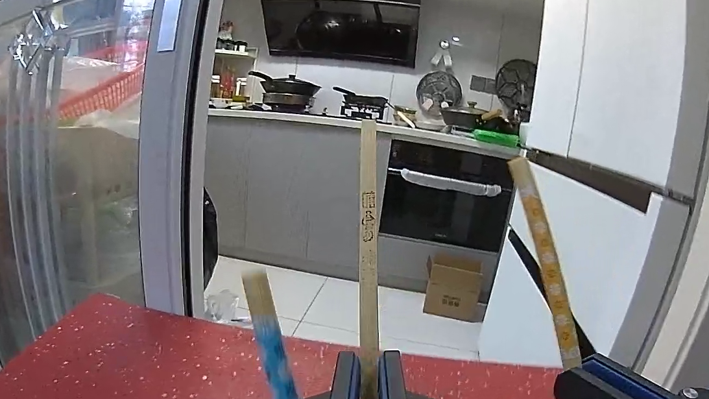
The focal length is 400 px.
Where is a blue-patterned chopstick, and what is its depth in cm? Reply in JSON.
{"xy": [272, 354], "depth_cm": 11.1}
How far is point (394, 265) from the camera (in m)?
1.988
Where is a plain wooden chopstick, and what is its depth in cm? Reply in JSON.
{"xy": [368, 263], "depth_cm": 13.9}
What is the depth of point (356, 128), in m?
1.779
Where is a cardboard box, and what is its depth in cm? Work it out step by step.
Position in the image: (454, 293)
Edge pixels: (427, 284), (481, 290)
Apparent size = √((481 − 427)² + (290 − 284)²) = 54 px
True size ≈ 24.7 cm
Depth = focal length × true size / apparent size = 400 × 24.7 / 54 = 183.0 cm
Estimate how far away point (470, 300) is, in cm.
175.8
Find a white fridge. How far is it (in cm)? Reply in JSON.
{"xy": [626, 76], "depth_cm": 55.1}
